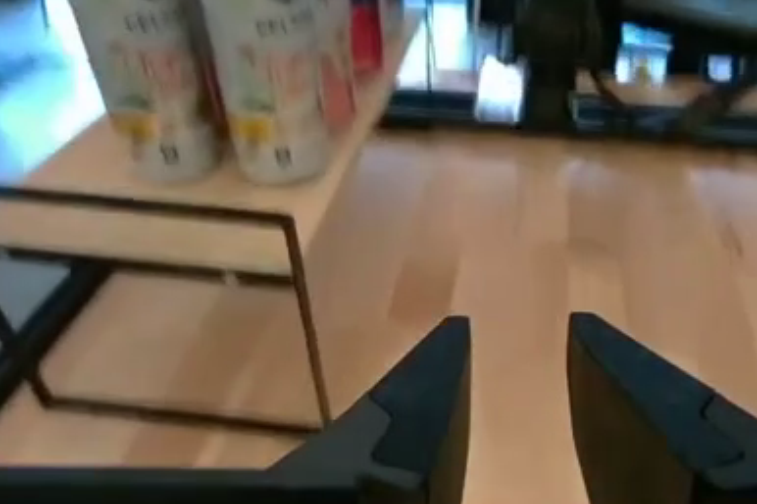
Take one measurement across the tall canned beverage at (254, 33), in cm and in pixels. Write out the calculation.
Actual size ≈ 5.2 cm
Edge pixels: (213, 42), (313, 22)
Size in pixels = √((313 - 213)² + (42 - 22)²) = 102 px
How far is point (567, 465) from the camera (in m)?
0.40
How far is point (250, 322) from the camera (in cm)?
49.1
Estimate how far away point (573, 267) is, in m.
0.55
